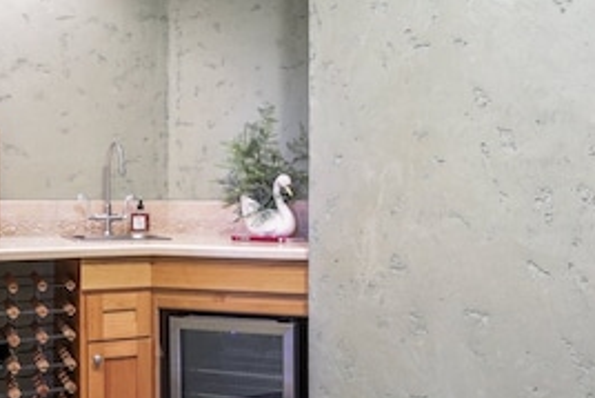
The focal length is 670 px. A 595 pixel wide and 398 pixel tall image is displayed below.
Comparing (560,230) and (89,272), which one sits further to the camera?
(89,272)

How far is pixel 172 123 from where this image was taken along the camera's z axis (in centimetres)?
327

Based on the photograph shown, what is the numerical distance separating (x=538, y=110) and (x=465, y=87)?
0.25 metres

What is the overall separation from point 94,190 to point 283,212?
3.10 ft

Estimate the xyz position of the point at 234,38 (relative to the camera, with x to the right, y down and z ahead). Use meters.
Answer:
(-0.30, -0.76, 3.18)

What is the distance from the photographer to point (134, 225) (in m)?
3.02

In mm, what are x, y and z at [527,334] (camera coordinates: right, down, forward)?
(481, 283, 1411)

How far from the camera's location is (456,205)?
1.62 m

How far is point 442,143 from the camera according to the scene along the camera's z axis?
1.66 metres

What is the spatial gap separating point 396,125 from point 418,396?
72cm

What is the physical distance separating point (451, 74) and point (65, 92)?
202cm

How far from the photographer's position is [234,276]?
2.42 metres

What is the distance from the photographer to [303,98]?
10.1 ft

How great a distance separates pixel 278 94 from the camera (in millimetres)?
3123

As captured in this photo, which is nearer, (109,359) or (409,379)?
(409,379)

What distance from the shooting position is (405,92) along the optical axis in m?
1.81

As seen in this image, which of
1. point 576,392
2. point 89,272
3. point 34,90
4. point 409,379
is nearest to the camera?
point 576,392

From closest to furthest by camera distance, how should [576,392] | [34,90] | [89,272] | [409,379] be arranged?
[576,392], [409,379], [89,272], [34,90]

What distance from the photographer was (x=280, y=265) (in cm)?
236

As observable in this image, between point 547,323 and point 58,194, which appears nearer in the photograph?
point 547,323

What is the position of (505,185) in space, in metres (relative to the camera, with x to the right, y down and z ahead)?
(0.45, -0.03, 1.47)

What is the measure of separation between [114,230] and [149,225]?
0.54ft

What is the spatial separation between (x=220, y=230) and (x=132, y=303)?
0.77 meters
